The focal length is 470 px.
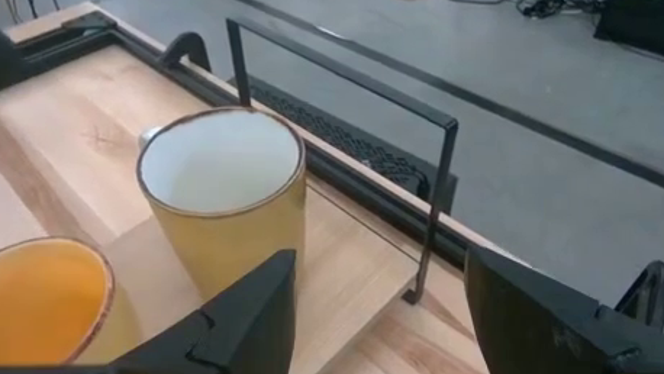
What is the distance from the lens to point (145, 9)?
278.5cm

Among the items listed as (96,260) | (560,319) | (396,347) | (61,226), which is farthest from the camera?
(61,226)

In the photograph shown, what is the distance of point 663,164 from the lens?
1.67 metres

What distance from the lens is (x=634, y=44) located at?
2235 mm

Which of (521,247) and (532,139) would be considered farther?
(532,139)

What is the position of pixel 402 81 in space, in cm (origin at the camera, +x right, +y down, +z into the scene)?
(31.7, -47.4, 211.9)

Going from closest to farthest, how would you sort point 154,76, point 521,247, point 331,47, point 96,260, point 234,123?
point 96,260 → point 234,123 → point 154,76 → point 521,247 → point 331,47

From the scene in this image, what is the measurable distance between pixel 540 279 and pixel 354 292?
0.26 metres

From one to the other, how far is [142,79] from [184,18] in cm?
229.4

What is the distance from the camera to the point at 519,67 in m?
2.17

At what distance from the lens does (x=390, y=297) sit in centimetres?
33.2

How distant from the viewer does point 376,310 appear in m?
0.32

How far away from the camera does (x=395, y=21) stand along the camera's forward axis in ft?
8.34

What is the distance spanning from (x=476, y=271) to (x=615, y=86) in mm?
2325

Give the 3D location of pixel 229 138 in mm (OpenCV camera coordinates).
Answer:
(-61, -29, 284)

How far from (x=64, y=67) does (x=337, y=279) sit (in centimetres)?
54.1

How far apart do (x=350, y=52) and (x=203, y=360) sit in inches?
93.16

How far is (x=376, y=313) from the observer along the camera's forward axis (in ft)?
1.06

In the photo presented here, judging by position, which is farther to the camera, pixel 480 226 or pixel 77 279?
pixel 480 226

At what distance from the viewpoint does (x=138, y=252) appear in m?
0.36

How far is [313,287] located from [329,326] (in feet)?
0.11

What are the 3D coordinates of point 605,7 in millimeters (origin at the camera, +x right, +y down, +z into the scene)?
(1335, -875, 2264)

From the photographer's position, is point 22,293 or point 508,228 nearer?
point 22,293
